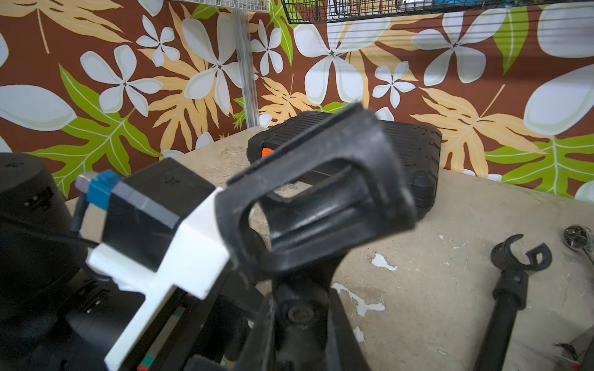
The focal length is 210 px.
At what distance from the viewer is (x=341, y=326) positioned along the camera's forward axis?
0.07 meters

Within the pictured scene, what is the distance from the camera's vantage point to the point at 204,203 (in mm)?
82

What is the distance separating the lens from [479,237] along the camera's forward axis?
0.31 m

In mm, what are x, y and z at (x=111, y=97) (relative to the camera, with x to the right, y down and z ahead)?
(-418, -187, 472)

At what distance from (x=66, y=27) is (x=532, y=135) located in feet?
3.00

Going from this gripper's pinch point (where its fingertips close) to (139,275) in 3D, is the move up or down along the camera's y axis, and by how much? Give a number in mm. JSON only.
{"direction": "up", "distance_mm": 19}

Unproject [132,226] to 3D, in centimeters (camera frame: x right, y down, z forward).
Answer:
(-5.7, 1.3, 7.2)

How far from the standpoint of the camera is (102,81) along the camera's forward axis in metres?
0.45

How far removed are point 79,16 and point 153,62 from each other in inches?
5.29

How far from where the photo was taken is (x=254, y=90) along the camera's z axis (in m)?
0.77

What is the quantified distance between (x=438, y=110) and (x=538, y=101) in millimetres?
154

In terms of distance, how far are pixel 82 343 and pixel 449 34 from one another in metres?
0.63

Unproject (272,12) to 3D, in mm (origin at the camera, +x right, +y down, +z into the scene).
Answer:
(-70, -471, 609)

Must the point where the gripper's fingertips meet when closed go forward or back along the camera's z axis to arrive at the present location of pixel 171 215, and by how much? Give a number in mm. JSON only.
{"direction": "back", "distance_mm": 24}

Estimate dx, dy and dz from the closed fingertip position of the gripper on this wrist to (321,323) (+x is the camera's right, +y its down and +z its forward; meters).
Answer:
(0.008, -0.006, -0.024)

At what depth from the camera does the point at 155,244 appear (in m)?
0.07

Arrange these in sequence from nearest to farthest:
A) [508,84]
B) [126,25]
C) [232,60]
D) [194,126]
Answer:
[508,84] < [126,25] < [194,126] < [232,60]

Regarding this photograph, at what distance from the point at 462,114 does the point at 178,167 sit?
1.864 ft

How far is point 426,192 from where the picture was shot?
30.1cm

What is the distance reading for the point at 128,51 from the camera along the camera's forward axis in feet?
1.56

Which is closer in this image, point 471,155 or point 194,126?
point 471,155

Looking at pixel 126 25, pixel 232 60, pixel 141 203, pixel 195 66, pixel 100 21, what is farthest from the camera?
pixel 232 60

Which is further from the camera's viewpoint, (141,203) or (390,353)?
(390,353)

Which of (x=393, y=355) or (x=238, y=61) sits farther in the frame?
(x=238, y=61)

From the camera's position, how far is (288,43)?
618 millimetres

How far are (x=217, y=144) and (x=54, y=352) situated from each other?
0.58m

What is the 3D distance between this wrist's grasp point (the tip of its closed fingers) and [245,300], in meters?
0.05
